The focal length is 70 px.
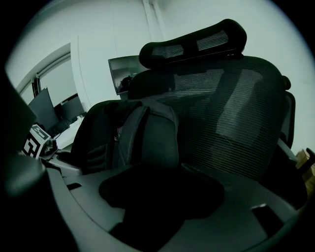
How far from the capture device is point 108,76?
2.376 feet

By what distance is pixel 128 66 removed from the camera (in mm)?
621

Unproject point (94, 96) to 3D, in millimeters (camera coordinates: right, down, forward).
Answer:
(-792, -391, 719)

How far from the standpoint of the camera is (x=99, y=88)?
2.362 ft

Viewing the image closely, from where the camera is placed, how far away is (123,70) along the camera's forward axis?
0.619 meters

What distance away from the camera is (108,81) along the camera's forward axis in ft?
2.437

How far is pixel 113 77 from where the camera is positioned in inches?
24.07

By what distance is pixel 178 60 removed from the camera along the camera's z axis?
19.4cm

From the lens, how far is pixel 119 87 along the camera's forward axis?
0.696 m

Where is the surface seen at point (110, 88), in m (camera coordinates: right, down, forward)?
(-0.605, -0.502, 0.791)

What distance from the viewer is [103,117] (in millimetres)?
157
